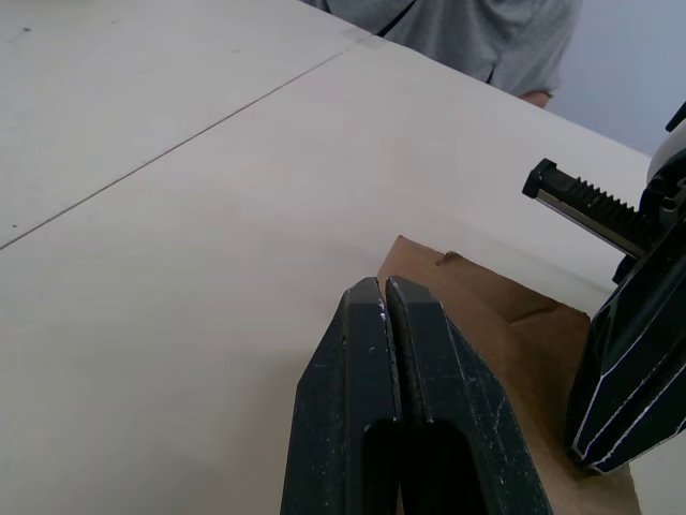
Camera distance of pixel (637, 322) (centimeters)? 9.0
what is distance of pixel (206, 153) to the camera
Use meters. 0.265
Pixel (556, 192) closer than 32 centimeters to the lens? Yes.
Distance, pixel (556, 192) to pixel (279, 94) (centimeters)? 26.5
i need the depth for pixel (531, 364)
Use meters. 0.110
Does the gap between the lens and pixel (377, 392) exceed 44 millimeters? Yes.
